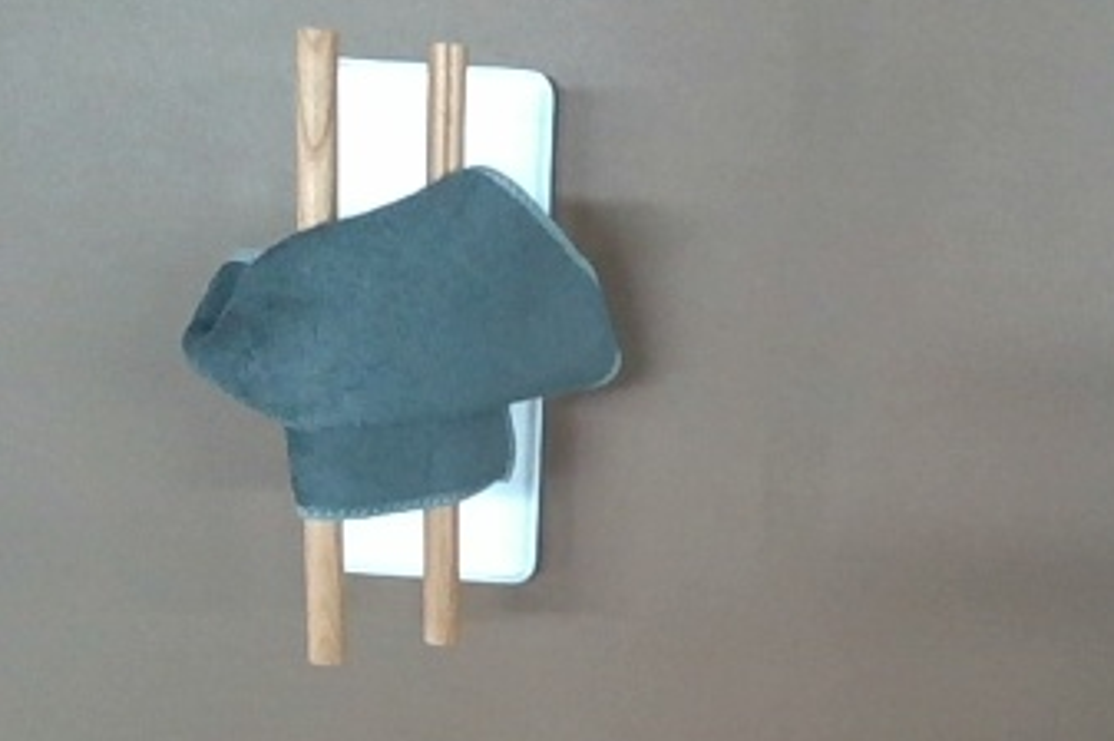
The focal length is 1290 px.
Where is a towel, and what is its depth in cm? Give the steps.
Pixel: (388, 329)
Endpoints: (267, 412), (594, 278)
Size in the image = sqrt((594 - 267)**2 + (412 - 278)**2) = 353 px
Physical size ~ 13.7 cm
Depth = focal length * physical size / size in the image = 1290 * 13.7 / 353 = 50.1 cm
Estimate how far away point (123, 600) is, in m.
0.626
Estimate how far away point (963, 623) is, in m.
0.628
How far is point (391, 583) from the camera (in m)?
0.625
